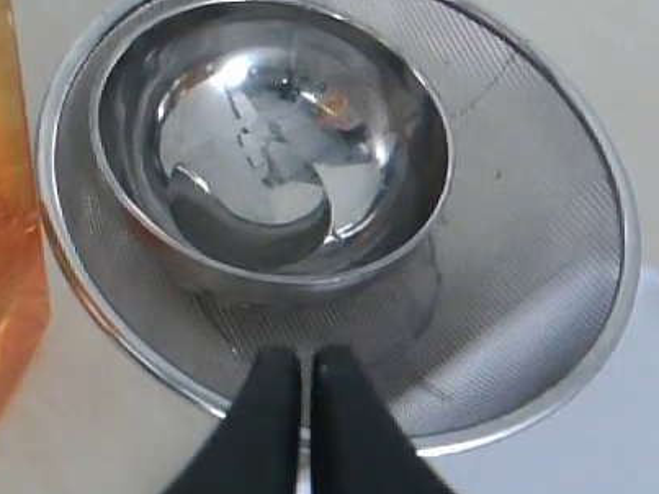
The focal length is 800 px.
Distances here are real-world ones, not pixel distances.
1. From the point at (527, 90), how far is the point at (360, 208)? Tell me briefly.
About 9.3 cm apart.
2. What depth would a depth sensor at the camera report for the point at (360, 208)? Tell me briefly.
Somewhere near 31.8 cm.
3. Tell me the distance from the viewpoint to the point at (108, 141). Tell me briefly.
The camera is 29.2 cm from the point at (108, 141).
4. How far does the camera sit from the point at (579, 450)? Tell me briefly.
Looks like 33.1 cm.
